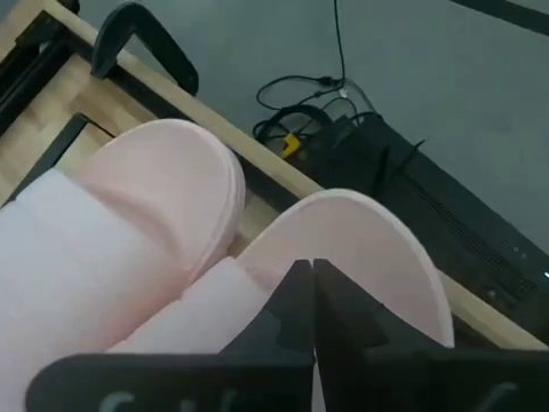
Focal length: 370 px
the surface at x=148, y=188 depth estimate: 181mm
depth at the surface at x=438, y=82: 1242mm
the surface at x=365, y=334 vs the surface at x=439, y=61 farther: The surface at x=439, y=61
distance camera to the surface at x=403, y=103: 1256mm
